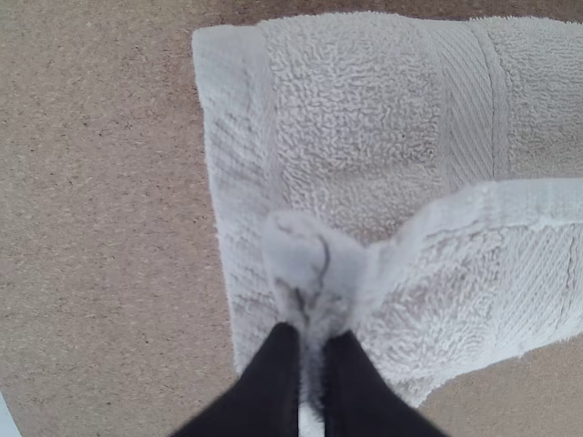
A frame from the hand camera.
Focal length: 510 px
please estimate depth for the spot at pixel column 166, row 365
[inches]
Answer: Along the camera's viewing axis, the spot at pixel column 166, row 365 is 7.2 inches out.
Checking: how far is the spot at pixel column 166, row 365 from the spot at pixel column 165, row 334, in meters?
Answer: The spot at pixel column 165, row 334 lies at a distance from the spot at pixel column 166, row 365 of about 0.014 meters.
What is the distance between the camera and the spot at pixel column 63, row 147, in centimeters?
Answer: The spot at pixel column 63, row 147 appears at a camera distance of 15.4 centimeters.
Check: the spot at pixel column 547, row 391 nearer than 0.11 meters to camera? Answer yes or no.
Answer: No
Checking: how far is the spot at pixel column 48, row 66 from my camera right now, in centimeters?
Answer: The distance between the lens and the spot at pixel column 48, row 66 is 14.4 centimeters.
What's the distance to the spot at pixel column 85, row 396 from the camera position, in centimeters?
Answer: Measured from the camera, the spot at pixel column 85, row 396 is 18.4 centimeters away.
